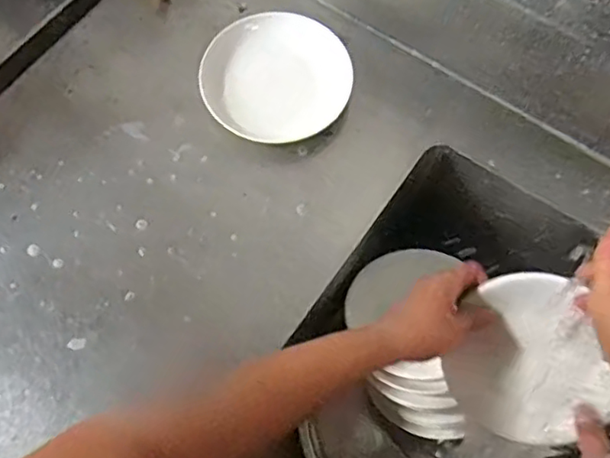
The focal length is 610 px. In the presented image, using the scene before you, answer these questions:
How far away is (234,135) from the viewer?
1.959 feet

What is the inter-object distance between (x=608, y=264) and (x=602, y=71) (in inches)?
8.63

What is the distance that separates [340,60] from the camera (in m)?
0.612

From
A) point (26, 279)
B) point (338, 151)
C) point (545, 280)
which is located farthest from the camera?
point (338, 151)

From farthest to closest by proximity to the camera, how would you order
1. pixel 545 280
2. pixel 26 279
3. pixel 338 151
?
pixel 338 151, pixel 26 279, pixel 545 280

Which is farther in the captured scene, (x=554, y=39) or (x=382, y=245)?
(x=382, y=245)

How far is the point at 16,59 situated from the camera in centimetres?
63.1

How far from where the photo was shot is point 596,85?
54.7 cm

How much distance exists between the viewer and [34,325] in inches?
19.99

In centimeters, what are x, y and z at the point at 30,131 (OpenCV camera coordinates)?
(-26.7, -9.4, 59.0)

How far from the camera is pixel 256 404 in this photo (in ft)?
1.274

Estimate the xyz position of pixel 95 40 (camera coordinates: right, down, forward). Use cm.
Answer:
(-22.2, -19.8, 64.7)

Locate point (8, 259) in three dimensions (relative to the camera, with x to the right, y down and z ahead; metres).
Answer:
(-0.264, 0.027, 0.532)

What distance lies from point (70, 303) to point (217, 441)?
0.219 meters

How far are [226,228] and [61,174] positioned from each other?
6.58 inches

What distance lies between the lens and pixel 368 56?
0.638m

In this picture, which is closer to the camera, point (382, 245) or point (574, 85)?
point (574, 85)

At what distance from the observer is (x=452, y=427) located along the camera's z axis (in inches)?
21.75

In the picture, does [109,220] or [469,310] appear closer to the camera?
[469,310]

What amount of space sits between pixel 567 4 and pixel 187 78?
1.157 feet

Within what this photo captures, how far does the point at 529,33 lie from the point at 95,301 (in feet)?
1.456

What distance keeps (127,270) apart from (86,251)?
0.137 feet

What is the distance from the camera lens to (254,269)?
0.543 meters
